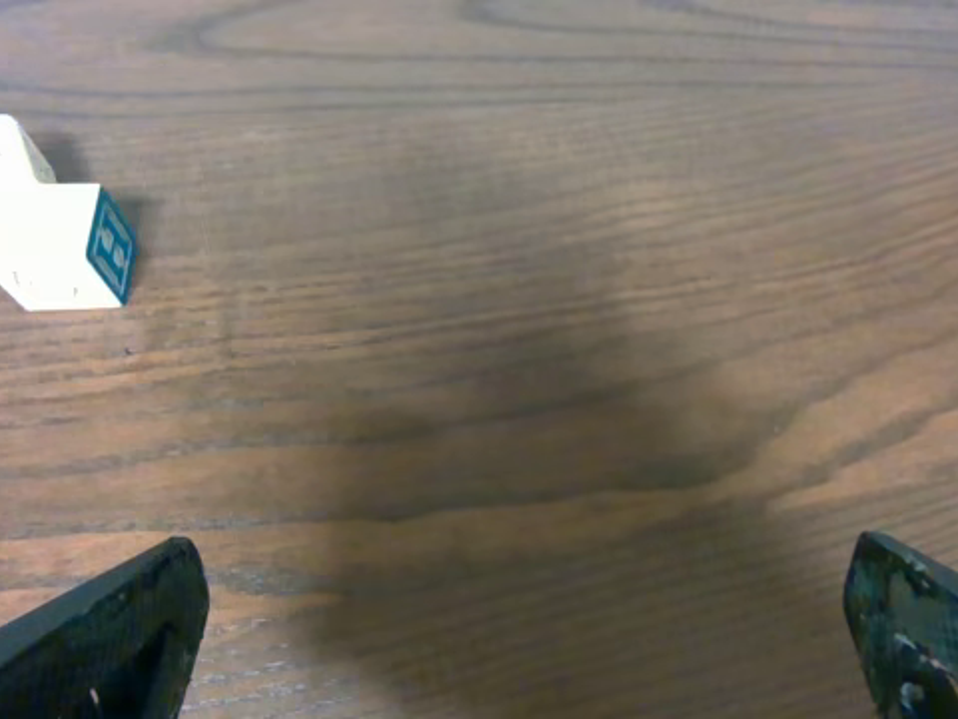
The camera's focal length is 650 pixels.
How far off are the gripper fingertips from the white block at (46, 232)? (Unit: mm) Format: JSON
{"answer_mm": 189}
